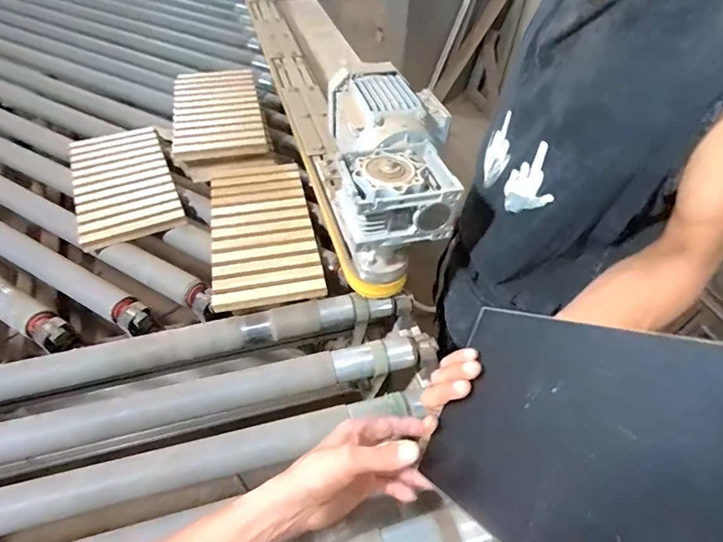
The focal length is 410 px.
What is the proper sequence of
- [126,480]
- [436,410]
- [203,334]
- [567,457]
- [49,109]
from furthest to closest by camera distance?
[49,109]
[203,334]
[126,480]
[436,410]
[567,457]

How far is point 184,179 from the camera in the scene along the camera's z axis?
35.00 inches

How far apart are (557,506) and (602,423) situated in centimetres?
6.6

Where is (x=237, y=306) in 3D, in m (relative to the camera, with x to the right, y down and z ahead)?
(-0.198, 0.056, 0.650)

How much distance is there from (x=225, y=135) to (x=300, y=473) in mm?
748

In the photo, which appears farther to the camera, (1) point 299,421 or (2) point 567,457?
(1) point 299,421

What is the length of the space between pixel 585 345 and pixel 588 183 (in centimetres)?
24.5

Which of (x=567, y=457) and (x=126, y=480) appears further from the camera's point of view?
(x=126, y=480)

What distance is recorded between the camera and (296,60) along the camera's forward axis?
1.199 metres

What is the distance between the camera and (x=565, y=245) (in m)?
0.558

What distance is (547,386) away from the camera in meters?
0.336

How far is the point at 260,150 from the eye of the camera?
857mm

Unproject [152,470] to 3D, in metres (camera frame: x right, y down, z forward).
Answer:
(-0.264, 0.252, 0.506)

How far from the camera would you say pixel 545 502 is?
0.295 meters

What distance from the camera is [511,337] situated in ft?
1.291

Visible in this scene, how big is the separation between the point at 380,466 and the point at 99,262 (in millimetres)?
662

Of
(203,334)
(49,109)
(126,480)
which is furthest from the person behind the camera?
(49,109)

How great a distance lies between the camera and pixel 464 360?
41.5cm

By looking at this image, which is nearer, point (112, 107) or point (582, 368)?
point (582, 368)

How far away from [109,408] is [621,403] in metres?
0.601

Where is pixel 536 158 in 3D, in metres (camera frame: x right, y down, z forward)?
(0.228, -0.146, 0.542)

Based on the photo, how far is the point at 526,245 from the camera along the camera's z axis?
554mm

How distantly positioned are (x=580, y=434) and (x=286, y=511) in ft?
0.811
